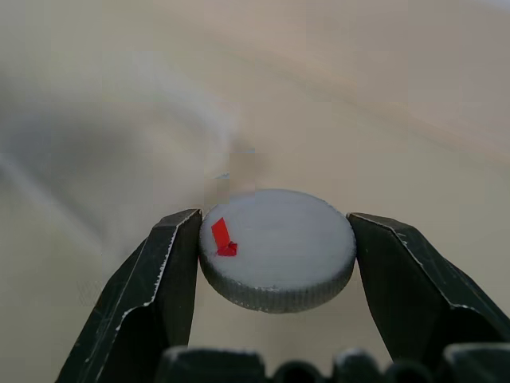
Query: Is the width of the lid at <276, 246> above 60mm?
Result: No.
